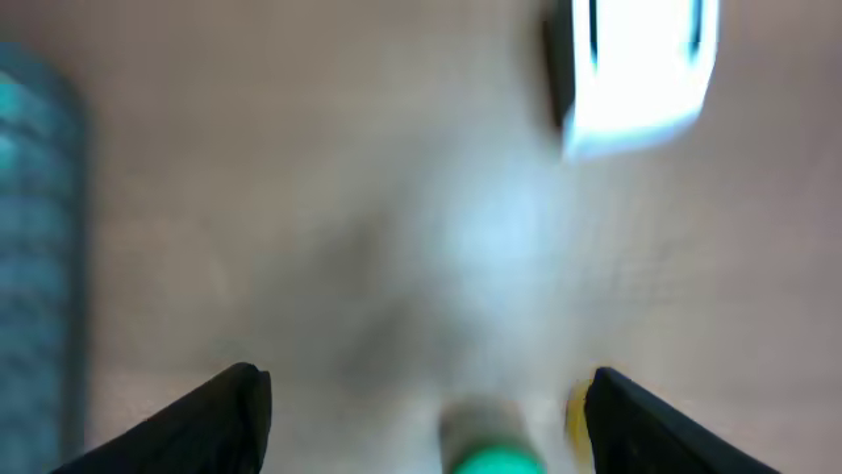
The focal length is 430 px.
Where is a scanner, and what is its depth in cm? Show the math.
Location: (637, 66)
Edges: (550, 80), (709, 80)
Span in the image = 709 − 550 = 159 px
Actual span ≈ 10.4 cm
Depth = focal length × actual span / span in the image = 430 × 10.4 / 159 = 28.1 cm
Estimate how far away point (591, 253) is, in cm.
32.8
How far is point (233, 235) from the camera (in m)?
0.331
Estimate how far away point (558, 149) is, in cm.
32.9
